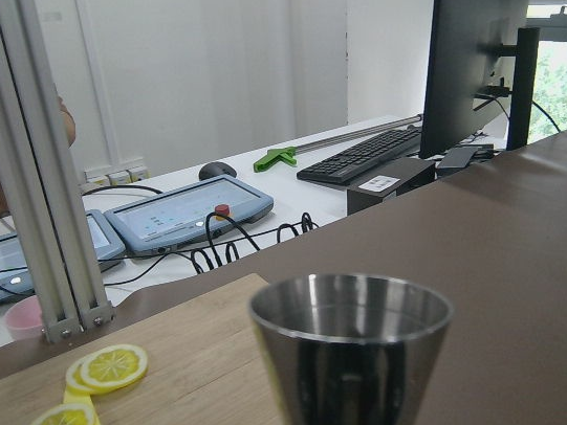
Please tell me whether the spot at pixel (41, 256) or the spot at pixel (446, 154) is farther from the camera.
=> The spot at pixel (446, 154).
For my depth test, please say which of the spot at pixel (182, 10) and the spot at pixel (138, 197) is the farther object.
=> The spot at pixel (182, 10).
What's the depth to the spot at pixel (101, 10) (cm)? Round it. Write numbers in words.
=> Two hundred twenty-four centimetres.
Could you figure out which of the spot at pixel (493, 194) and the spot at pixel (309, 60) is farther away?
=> The spot at pixel (309, 60).
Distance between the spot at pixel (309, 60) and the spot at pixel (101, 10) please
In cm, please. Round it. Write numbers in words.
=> Ninety-nine centimetres.
